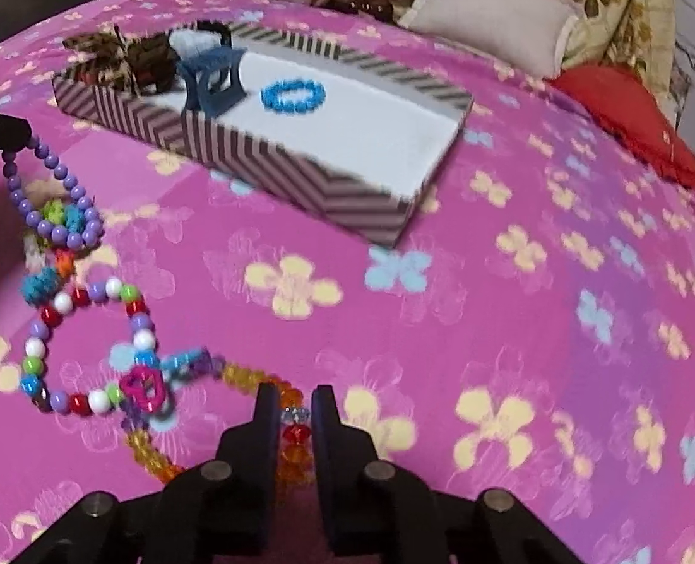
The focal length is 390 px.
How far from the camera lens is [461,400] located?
0.17 metres

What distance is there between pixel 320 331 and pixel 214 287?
55 millimetres

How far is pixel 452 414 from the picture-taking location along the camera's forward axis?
159mm

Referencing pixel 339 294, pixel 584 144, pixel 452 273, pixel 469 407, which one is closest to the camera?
pixel 469 407

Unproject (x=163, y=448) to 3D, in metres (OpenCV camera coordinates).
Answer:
(-0.067, 0.063, 0.123)

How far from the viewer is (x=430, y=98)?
0.35 meters

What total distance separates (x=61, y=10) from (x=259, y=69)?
1.32 metres

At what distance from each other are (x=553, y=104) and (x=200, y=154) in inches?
23.47

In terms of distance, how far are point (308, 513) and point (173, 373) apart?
7.5 centimetres

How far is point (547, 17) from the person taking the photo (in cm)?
73.5

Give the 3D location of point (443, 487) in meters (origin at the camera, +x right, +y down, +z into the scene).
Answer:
(0.041, 0.081, 0.137)

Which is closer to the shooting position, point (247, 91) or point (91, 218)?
point (91, 218)

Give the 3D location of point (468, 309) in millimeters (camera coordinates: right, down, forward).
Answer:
(66, 14, 201)

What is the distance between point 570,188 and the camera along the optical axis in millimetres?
339

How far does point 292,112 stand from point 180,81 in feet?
0.42

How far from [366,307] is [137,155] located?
0.19m

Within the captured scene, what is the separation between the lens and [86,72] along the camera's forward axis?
240 mm

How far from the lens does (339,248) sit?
0.687 feet

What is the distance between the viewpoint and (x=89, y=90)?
22.4cm

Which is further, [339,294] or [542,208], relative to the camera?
[542,208]

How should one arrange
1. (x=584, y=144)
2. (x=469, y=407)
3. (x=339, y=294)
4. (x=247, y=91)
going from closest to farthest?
1. (x=469, y=407)
2. (x=339, y=294)
3. (x=247, y=91)
4. (x=584, y=144)

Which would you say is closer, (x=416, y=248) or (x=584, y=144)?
(x=416, y=248)

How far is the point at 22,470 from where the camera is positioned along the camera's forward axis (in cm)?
9.7
